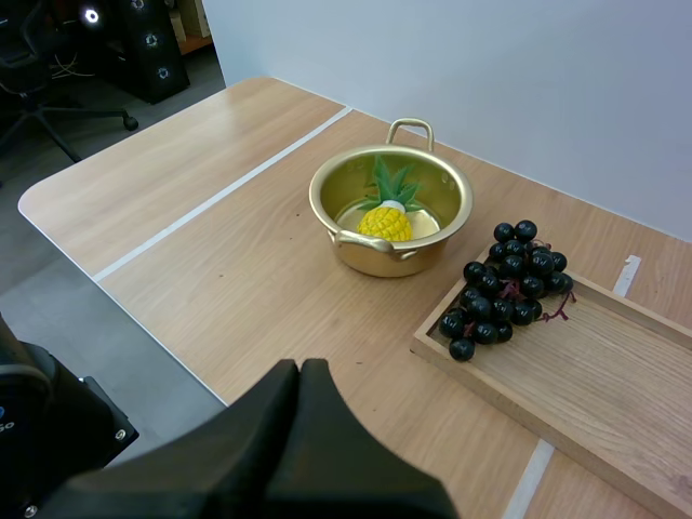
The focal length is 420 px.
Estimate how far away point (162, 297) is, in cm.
43.1
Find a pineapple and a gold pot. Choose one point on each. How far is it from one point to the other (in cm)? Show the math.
Pineapple: pixel (386, 222), depth: about 41.5 cm
Gold pot: pixel (427, 252), depth: about 41.0 cm
Gap across the image: about 5.0 cm
Depth gap = 41.5 - 41.0 = 0.5 cm
Distance = sqrt(gap across the image^2 + depth gap^2) = sqrt(5.0^2 + 0.5^2) = 5.0 cm
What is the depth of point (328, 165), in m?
0.46
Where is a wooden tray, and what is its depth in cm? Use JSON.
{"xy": [606, 378], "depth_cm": 35.4}
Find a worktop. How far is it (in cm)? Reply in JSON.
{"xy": [217, 216], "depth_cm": 51.1}
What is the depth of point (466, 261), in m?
0.46
